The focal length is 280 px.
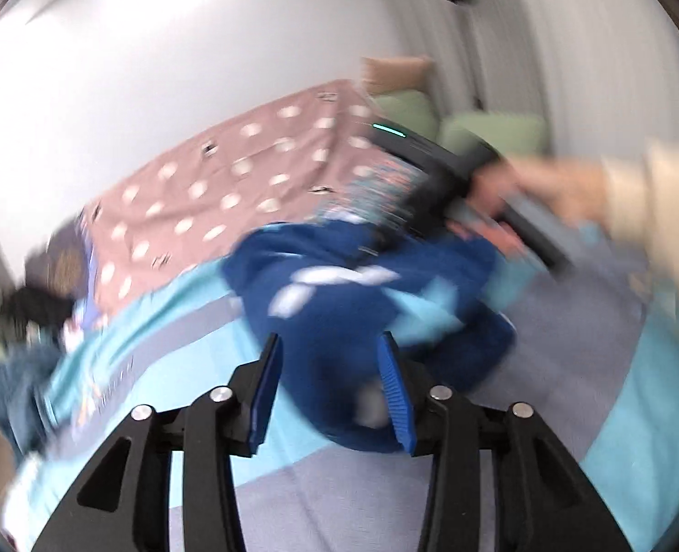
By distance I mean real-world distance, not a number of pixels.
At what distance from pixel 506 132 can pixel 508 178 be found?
3.217 feet

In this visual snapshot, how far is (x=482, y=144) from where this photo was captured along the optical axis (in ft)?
0.583

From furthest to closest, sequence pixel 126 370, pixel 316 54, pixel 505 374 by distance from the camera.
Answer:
pixel 316 54 → pixel 126 370 → pixel 505 374

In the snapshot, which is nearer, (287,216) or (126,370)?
(126,370)

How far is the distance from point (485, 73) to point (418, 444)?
1.465 meters

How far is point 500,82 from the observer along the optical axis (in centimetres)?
89.9

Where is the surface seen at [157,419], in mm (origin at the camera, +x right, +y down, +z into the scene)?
(-55, 44, 64)

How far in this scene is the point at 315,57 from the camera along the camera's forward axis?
44.44 inches

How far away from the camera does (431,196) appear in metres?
0.204

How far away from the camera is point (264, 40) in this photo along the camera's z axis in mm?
997

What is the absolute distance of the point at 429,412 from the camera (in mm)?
76

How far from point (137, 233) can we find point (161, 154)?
396mm

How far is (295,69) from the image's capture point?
1.118 metres

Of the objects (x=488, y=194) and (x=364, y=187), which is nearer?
(x=488, y=194)

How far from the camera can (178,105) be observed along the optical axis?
96.7 centimetres

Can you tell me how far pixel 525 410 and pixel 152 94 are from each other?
1518 millimetres

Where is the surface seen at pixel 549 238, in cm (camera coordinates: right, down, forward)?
(16.9, -2.9, 17.9)

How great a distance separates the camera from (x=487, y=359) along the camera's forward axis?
0.211 meters

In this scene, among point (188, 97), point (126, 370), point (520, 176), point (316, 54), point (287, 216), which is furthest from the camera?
point (316, 54)

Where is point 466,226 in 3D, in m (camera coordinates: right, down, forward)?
(0.109, -0.042, 0.222)

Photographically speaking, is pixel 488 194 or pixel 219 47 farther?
pixel 219 47

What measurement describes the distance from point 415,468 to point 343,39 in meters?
1.728

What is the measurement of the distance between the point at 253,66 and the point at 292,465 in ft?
4.866
